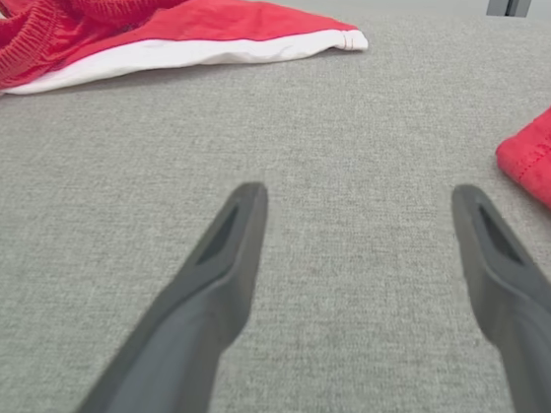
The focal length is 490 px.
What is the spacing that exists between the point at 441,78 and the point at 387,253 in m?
0.156

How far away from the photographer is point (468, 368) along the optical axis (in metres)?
0.167

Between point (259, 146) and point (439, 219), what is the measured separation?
0.331 ft

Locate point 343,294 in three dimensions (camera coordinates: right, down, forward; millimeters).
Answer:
(27, 34, 192)

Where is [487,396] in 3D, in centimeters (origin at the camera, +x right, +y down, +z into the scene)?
(7.1, 6.5, 16.0)

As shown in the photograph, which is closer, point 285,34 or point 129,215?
point 129,215

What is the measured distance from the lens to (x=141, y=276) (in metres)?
0.209

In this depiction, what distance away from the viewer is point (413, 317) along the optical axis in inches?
7.15

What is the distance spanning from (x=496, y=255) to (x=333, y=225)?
13.8 centimetres

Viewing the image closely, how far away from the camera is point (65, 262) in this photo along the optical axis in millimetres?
218

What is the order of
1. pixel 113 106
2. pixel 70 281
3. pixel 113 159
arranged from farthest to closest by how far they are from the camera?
pixel 113 106
pixel 113 159
pixel 70 281

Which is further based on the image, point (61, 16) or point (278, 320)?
point (61, 16)

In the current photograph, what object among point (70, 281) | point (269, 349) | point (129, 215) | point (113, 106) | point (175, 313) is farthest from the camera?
point (113, 106)

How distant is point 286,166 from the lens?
24.7 cm

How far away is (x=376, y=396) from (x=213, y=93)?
203mm

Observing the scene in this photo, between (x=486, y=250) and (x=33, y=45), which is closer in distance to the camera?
(x=486, y=250)

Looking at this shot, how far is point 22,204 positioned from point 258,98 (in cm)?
13.1

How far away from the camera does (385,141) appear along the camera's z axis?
255 mm

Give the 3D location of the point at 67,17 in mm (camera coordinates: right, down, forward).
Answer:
(-128, -119, 322)

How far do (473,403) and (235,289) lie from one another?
117mm

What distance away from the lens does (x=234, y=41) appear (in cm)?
32.3

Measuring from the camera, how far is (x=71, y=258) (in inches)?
8.64

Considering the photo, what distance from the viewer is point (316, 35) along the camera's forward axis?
330 mm
